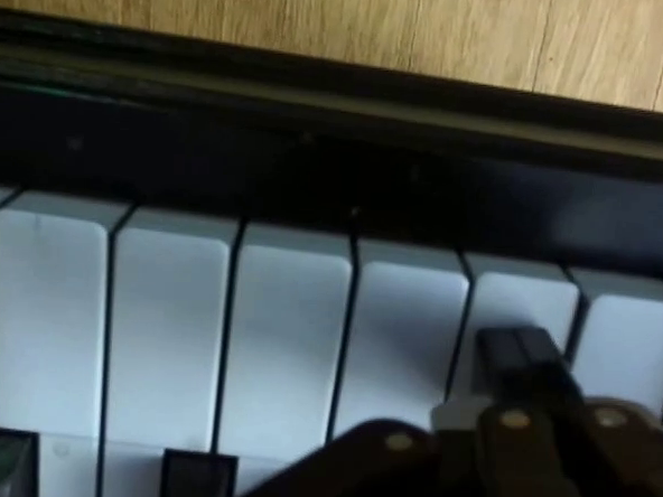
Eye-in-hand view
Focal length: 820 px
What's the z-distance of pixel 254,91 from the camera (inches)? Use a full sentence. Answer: The camera is separated from pixel 254,91 by 7.4 inches.
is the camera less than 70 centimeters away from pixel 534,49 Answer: nope
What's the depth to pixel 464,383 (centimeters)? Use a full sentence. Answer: From the viewpoint of this photo, pixel 464,383 is 17.6 centimeters away.
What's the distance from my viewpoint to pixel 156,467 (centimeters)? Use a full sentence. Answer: Pixel 156,467 is at a depth of 18.1 centimeters.
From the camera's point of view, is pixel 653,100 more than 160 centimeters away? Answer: nope
